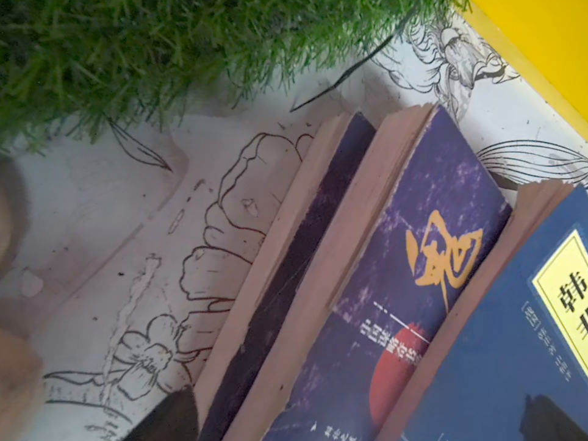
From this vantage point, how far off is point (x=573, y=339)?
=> The distance between the lens and point (x=573, y=339) is 17.5 cm.
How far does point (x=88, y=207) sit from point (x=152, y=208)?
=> The vector from point (x=152, y=208) to point (x=88, y=207) has a length of 1.7 cm.
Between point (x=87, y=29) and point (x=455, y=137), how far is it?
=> The estimated distance from point (x=87, y=29) to point (x=455, y=137) is 11.8 cm.
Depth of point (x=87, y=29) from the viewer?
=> From where the picture was taken, point (x=87, y=29) is about 10.8 cm away.
